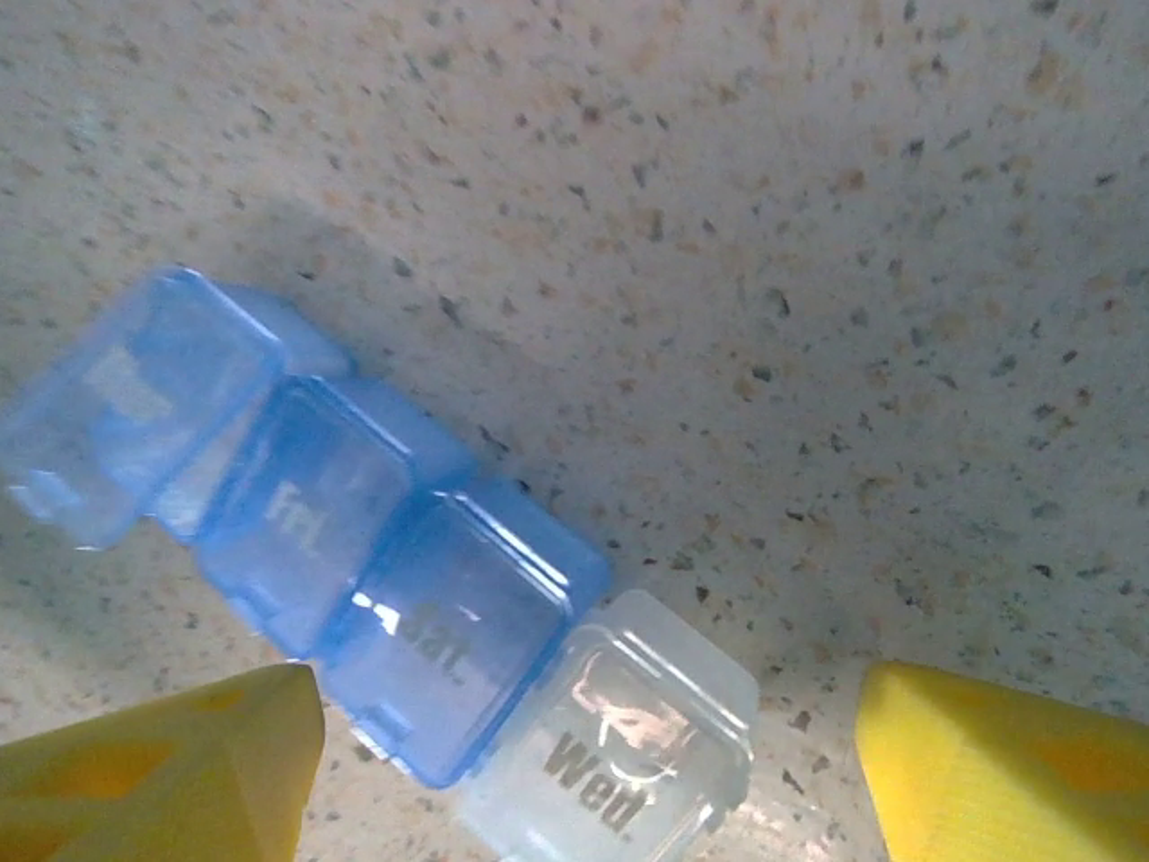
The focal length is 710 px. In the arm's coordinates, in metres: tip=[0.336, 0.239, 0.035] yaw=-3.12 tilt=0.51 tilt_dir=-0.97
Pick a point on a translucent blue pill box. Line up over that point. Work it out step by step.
Translucent blue pill box: pixel (464, 606)
Going straight down, the gripper lands at: (595, 688)
Offset right in the image ≈ -0.018 m
Offset up in the image ≈ 0.010 m
Image right, in the arm's axes = (cos(yaw), sin(yaw)) = (cos(-3.12), sin(-3.12)) = (-1.000, -0.022)
Image up, in the arm's axes = (-sin(yaw), cos(yaw)) = (0.022, -1.000)
Move = offset right × image right + offset up × image up = -0.018 × (-1.000, -0.022) + 0.010 × (0.022, -1.000) = (0.018, -0.010) m
New position = tip + move = (0.336, 0.239) + (0.018, -0.010) = (0.354, 0.229) m
Distance to move = √(0.018² + (-0.010)²) = 0.021 m
Already lined up (within 0.02 m)? 0.021 ≥ 0.02, so no
